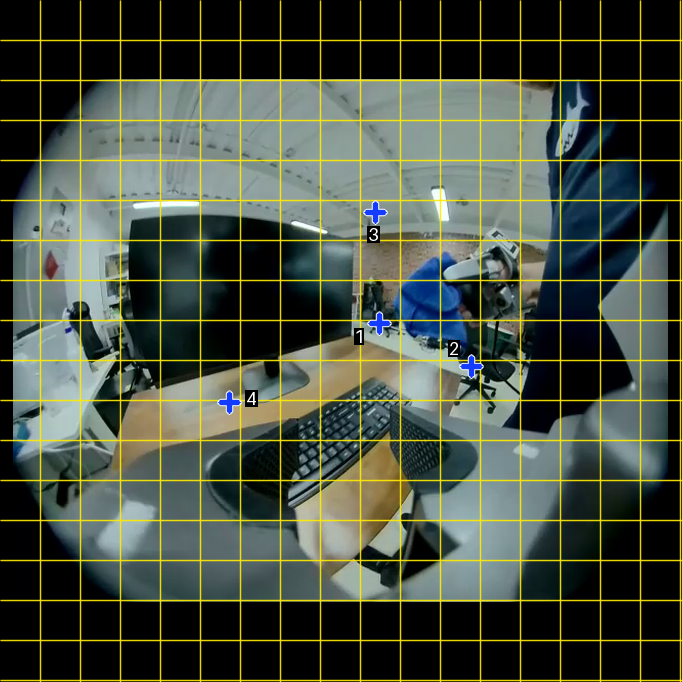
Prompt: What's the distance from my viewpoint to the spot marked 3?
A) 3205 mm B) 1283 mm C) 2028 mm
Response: A)

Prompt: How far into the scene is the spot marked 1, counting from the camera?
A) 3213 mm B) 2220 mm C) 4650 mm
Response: A)

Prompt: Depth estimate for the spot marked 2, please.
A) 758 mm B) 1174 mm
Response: B)

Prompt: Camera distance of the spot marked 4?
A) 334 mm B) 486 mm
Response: A)

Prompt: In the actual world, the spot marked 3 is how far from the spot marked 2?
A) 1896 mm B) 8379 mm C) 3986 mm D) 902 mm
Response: C)

